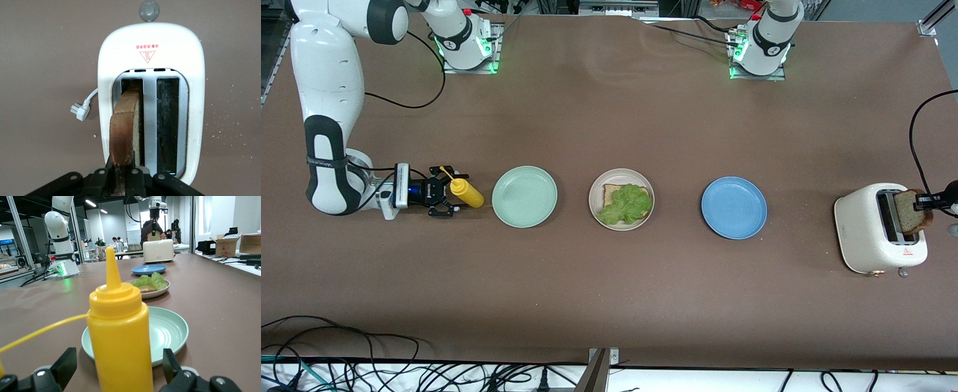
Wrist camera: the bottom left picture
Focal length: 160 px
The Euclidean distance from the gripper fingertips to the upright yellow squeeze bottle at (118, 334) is 7.3 cm.
